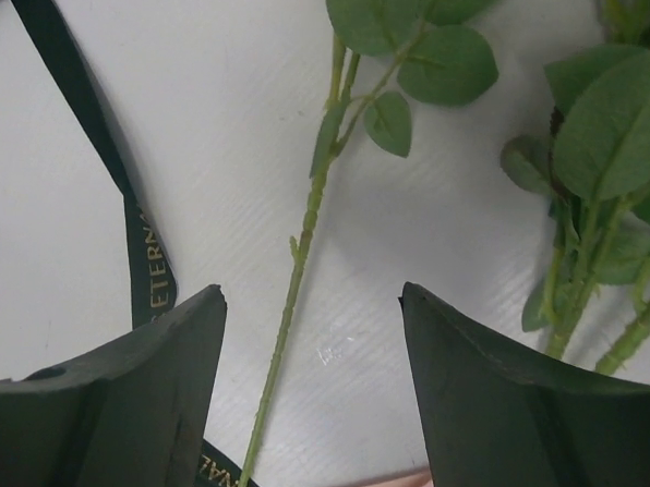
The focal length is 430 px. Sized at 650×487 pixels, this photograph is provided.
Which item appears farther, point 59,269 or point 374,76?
point 59,269

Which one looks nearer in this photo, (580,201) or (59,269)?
(580,201)

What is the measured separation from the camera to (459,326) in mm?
102

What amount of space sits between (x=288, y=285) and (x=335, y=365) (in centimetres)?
4.6

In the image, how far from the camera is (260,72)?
0.200 meters

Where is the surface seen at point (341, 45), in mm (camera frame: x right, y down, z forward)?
(7, -86, 184)

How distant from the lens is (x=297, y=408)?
22.4 cm

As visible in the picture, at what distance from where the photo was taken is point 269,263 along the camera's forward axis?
0.704ft

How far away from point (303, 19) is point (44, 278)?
8.62 inches

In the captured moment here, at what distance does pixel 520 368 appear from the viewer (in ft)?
0.250

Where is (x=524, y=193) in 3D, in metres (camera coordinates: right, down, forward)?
(0.082, -0.021, 0.176)

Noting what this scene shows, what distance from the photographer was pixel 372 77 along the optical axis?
186mm

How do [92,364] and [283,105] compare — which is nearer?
[92,364]

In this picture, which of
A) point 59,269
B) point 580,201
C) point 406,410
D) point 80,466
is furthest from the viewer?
point 59,269

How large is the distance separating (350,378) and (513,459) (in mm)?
150

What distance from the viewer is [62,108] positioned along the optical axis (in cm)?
23.6

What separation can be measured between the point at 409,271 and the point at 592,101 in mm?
98

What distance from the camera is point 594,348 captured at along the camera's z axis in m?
0.179

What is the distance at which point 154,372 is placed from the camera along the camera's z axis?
84 mm

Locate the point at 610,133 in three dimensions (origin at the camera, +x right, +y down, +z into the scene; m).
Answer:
(0.085, -0.033, 0.128)

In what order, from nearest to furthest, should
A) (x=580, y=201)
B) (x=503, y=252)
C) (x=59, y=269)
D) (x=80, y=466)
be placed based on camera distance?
(x=80, y=466) < (x=580, y=201) < (x=503, y=252) < (x=59, y=269)

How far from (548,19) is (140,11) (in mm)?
189

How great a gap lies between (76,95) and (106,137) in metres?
0.029
